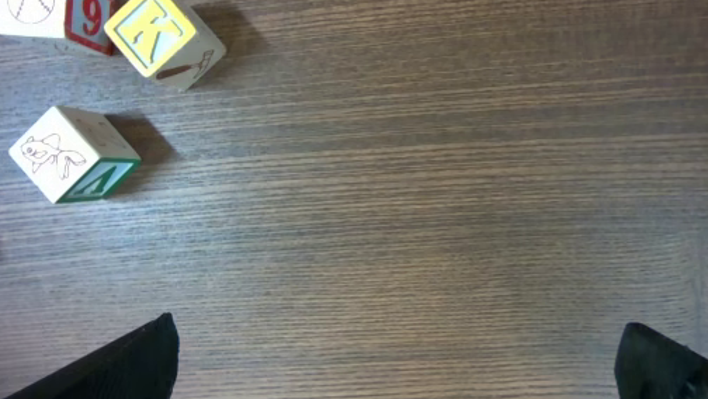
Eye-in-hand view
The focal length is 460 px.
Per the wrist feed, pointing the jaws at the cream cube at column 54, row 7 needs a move up.
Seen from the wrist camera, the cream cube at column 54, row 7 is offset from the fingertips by 145 millimeters to the left.
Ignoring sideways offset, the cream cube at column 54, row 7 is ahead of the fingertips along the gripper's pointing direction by 130 millimeters.
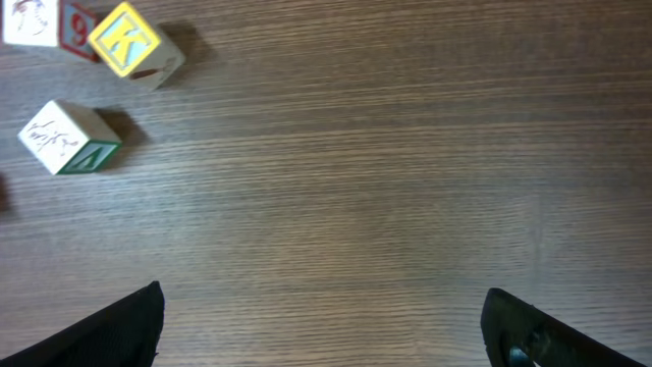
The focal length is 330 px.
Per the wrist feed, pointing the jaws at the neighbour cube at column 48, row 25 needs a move up.
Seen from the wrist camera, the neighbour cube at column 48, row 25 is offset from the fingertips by 150 millimeters to the left.
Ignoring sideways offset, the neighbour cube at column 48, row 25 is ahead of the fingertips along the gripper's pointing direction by 124 millimeters.
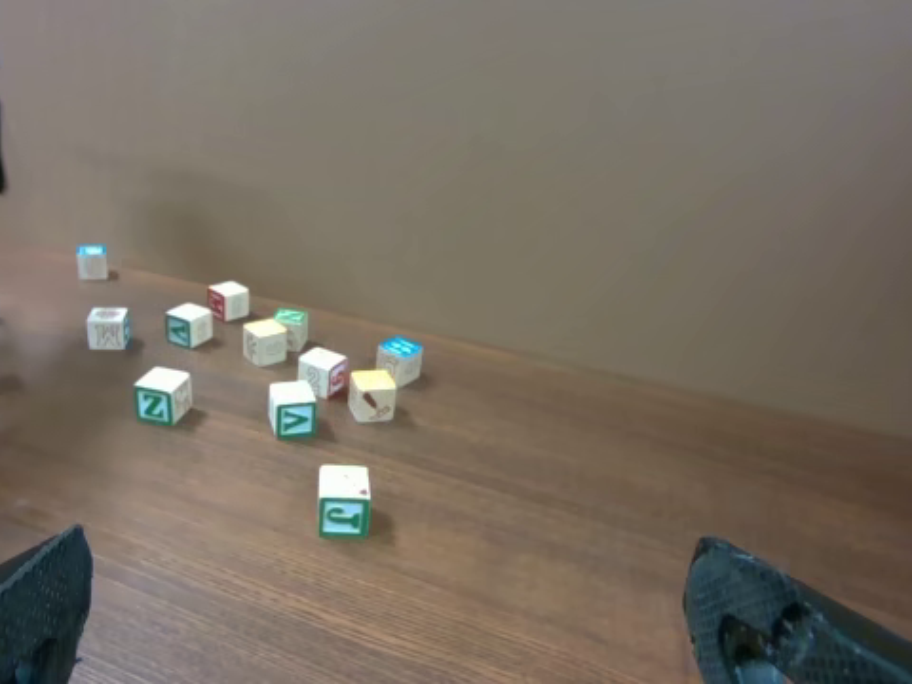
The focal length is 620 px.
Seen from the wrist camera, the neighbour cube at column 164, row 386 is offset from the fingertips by 164 millimeters to the left.
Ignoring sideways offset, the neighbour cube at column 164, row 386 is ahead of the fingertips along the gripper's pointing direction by 316 millimeters.
